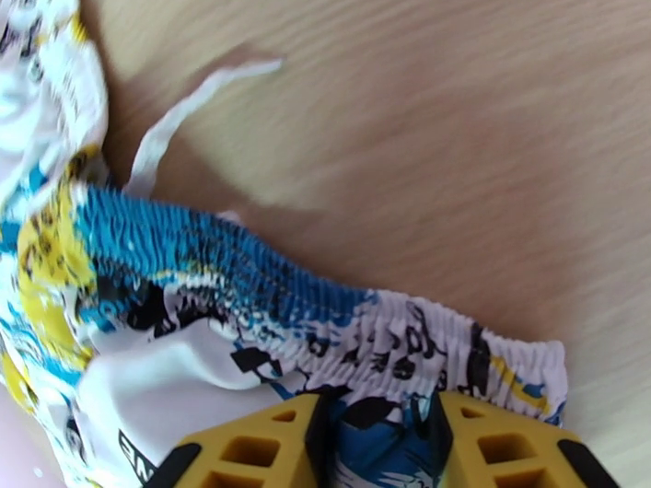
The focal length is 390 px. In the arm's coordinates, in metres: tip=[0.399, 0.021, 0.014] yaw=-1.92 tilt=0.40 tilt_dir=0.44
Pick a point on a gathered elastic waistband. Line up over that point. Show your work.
Gathered elastic waistband: pixel (269, 284)
Going straight down, the gripper lands at: (383, 410)
Offset right in the picture ≈ -0.026 m
Offset up in the picture ≈ 0.033 m
Picture right, in the arm's axes = (cos(yaw), sin(yaw)) = (cos(-1.92), sin(-1.92)) = (-0.342, -0.940)
Picture up, in the arm's axes = (-sin(yaw), cos(yaw)) = (0.940, -0.342)
Move = offset right · picture right + offset up · picture up = -0.026 · (-0.342, -0.940) + 0.033 · (0.940, -0.342) = (0.040, 0.013) m
Target = tip + move = (0.399, 0.021) + (0.040, 0.013) = (0.439, 0.034) m
Length of the move = √(0.040² + 0.013²) = 0.042 m
Lined up already (within 0.02 m)? 0.042 ≥ 0.02, so no
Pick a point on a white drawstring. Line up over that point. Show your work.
White drawstring: pixel (191, 109)
Going straight down, the gripper lands at: (383, 410)
Offset right in the picture ≈ -0.054 m
Offset up in the picture ≈ 0.077 m
Picture right, in the arm's axes = (cos(yaw), sin(yaw)) = (cos(-1.92), sin(-1.92)) = (-0.342, -0.940)
Picture up, in the arm's axes = (-sin(yaw), cos(yaw)) = (0.940, -0.342)
Move = offset right · picture right + offset up · picture up = -0.054 · (-0.342, -0.940) + 0.077 · (0.940, -0.342) = (0.091, 0.024) m
Target = tip + move = (0.399, 0.021) + (0.091, 0.024) = (0.490, 0.045) m
Length of the move = √(0.091² + 0.024²) = 0.094 m
Lined up already (within 0.02 m)? 0.094 ≥ 0.02, so no
